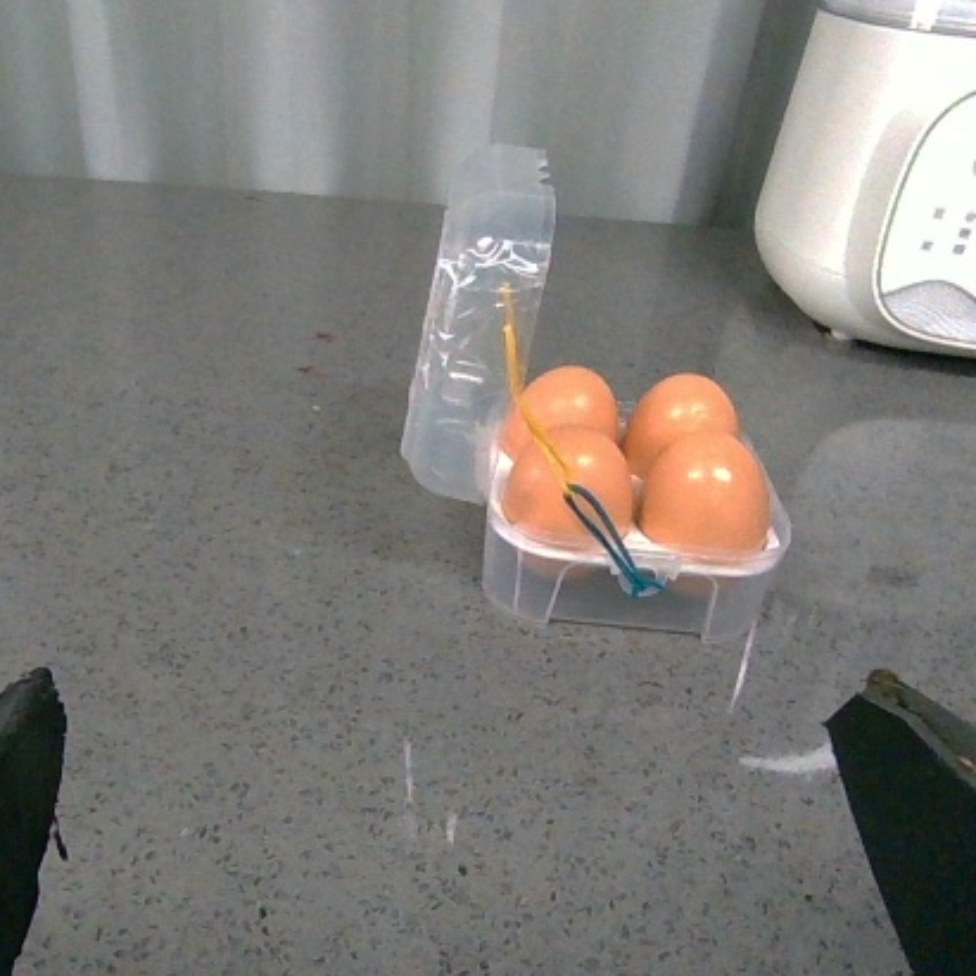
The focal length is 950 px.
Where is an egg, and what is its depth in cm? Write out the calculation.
Location: (706, 504)
Opposite edges: (644, 492), (768, 492)
Apparent size = 768 − 644 = 124 px
True size ≈ 3.9 cm
Depth = focal length × true size / apparent size = 950 × 3.9 / 124 = 29.9 cm
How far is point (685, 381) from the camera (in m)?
0.344
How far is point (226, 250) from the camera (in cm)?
64.1
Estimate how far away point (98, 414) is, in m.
0.430
